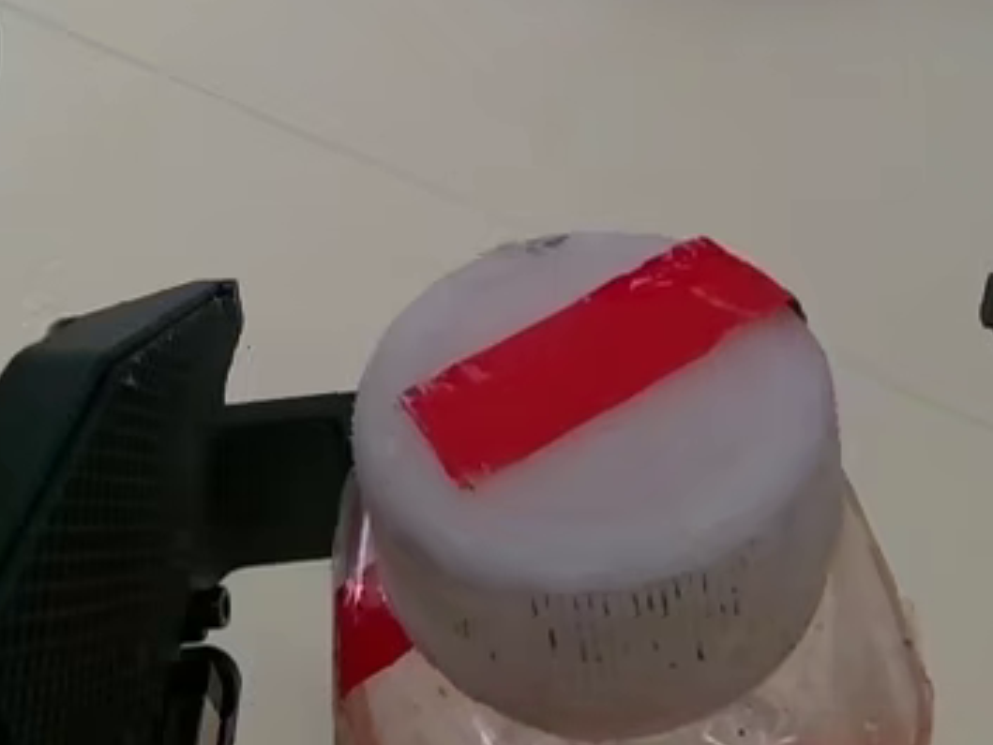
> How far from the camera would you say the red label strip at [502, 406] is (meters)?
Close to 0.085 meters.
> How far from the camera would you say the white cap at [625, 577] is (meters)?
Close to 0.077 meters.
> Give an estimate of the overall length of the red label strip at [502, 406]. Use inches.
Probably 1.2 inches.
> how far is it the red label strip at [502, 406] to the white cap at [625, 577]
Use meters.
Looks like 0.016 meters.
